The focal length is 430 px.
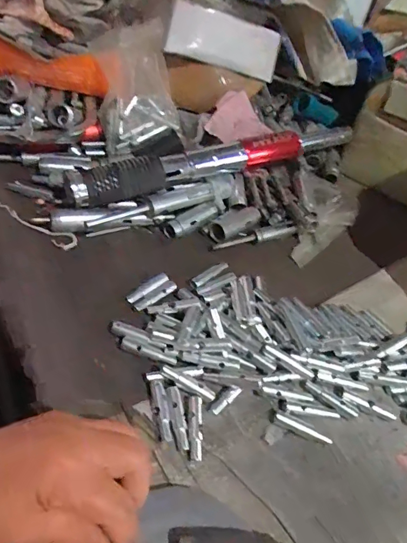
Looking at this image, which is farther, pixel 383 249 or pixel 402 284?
pixel 383 249

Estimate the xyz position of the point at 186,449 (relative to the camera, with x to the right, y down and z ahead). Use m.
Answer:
(-0.013, 0.139, 0.342)

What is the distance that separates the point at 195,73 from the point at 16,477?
507mm

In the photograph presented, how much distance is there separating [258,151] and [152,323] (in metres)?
0.266

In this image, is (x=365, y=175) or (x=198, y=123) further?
(x=365, y=175)

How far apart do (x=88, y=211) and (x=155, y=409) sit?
0.225 m

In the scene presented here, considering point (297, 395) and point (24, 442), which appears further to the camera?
point (297, 395)

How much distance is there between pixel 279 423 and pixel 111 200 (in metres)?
0.285

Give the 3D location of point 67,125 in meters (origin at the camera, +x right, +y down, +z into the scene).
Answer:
(-0.147, -0.158, 0.465)

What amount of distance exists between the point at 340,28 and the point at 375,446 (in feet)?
1.704

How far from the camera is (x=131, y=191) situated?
1.556 feet

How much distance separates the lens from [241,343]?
407mm

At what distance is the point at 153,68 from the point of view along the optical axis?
531 mm

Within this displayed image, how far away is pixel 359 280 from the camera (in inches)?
20.51

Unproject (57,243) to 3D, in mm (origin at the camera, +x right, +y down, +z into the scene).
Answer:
(-155, -30, 459)

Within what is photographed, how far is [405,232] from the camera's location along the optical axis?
63.0 centimetres

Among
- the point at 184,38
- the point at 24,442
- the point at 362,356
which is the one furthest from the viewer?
the point at 184,38

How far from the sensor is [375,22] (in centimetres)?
88.8

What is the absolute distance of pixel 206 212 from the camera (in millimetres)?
514

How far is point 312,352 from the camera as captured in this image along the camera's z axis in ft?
1.356

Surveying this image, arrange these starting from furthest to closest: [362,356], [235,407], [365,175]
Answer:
[365,175] > [362,356] > [235,407]

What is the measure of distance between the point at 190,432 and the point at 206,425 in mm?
17

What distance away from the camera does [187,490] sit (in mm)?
328
